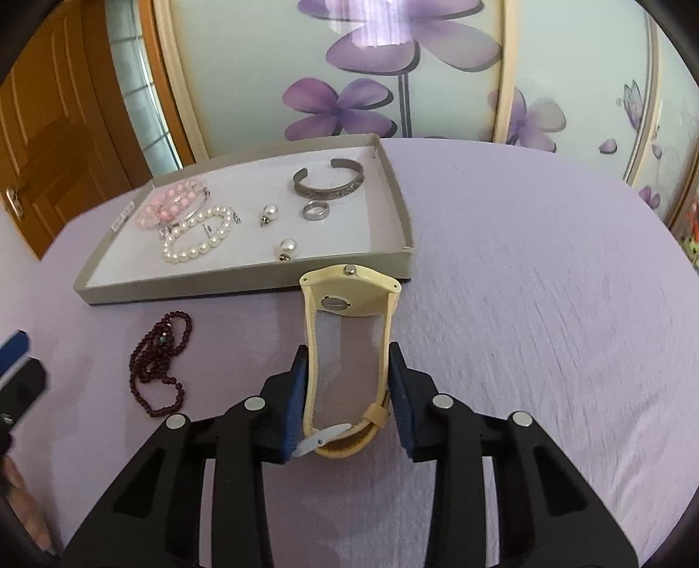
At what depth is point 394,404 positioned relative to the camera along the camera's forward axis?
94 mm

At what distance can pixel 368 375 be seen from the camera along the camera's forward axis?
5.01 inches

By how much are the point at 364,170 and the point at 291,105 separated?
0.467 m

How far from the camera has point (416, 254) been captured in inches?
6.98

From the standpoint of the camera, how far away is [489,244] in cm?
17.9

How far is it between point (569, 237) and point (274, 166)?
12.15 inches

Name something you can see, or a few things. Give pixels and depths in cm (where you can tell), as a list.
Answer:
- pink bead bracelet [168, 206]
- cream wristwatch [349, 297]: 13.1 cm
- ring [315, 211]
- pearl bracelet [199, 238]
- lilac tablecloth [524, 306]: 14.3 cm
- silver cuff [327, 183]: 23.9 cm

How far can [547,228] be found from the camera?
18.7 centimetres

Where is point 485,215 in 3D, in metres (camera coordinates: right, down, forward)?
(0.115, -0.058, 0.201)

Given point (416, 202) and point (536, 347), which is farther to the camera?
point (416, 202)

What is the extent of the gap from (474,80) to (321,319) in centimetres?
70.2

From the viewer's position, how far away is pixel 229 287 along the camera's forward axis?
0.512ft

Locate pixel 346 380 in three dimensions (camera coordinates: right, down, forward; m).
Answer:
(-0.001, 0.047, 0.126)

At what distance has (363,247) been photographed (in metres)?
0.184

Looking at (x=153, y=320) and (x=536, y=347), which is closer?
(x=536, y=347)

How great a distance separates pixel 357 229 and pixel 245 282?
0.293ft

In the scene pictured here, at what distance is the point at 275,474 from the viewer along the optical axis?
0.317ft

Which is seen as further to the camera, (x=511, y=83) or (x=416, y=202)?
(x=511, y=83)
